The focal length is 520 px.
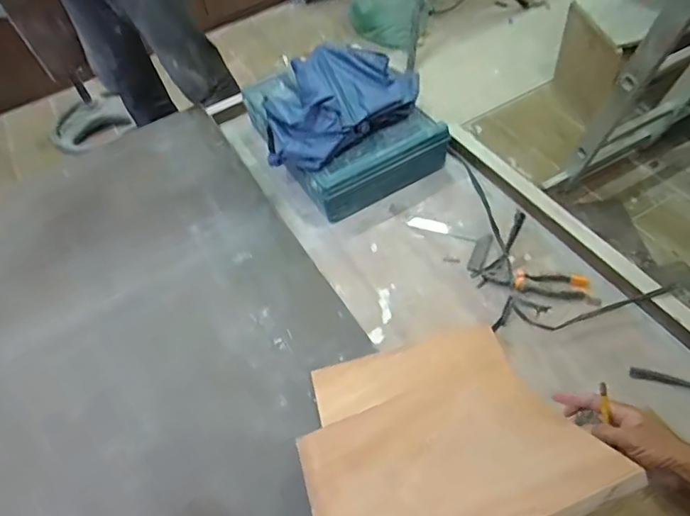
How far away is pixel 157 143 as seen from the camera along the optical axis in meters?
1.337

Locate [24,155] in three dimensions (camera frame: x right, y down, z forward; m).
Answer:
(-1.325, -0.424, 2.138)

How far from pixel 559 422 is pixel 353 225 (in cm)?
63.1

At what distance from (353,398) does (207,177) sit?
678 millimetres

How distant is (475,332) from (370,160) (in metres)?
0.451

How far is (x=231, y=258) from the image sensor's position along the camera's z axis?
114.5 centimetres

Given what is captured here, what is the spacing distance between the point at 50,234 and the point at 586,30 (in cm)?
164.2

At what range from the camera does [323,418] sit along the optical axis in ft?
2.964

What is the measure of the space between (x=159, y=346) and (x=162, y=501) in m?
0.294

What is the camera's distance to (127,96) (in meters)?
1.586

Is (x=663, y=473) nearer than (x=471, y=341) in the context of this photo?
Yes

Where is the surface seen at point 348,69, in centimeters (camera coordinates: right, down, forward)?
(0.9, -42.2, 115.4)

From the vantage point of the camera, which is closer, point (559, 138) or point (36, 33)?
point (36, 33)

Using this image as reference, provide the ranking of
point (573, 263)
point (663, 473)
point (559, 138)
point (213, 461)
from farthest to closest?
point (559, 138)
point (573, 263)
point (213, 461)
point (663, 473)

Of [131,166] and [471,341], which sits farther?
[131,166]

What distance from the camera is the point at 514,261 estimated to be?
107.6cm

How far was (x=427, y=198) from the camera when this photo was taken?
1.202 m

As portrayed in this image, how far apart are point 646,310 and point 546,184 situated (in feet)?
2.243

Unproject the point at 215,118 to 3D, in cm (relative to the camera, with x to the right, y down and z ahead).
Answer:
(-37.5, -40.5, 149.5)

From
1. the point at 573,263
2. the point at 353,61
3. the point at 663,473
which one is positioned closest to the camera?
the point at 663,473

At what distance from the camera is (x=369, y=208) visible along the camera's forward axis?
3.884ft

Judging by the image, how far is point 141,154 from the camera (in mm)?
1317

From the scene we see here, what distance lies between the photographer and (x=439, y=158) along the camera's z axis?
49.10 inches
